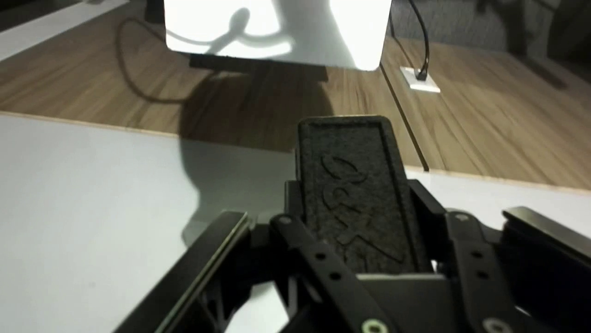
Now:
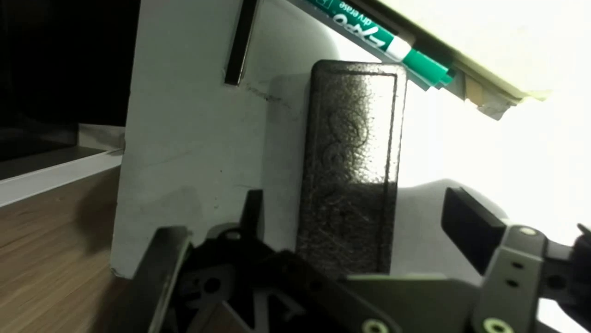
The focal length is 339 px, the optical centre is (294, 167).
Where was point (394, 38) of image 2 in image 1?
out of view
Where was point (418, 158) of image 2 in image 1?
out of view
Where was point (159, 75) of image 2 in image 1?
out of view
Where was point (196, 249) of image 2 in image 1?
on the gripper
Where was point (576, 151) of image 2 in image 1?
out of view
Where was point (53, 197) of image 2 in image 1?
[68, 40]
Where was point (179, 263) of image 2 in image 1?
on the gripper
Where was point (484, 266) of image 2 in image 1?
on the gripper
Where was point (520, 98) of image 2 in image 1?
out of view
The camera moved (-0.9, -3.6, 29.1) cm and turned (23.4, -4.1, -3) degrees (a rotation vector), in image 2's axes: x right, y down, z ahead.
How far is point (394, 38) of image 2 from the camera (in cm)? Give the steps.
Match in image 1: out of view, so can't triangulate
Estimated depth ≈ 18.0 cm
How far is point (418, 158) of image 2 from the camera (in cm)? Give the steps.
Match in image 1: out of view, so can't triangulate
Estimated depth ≈ 20.1 cm
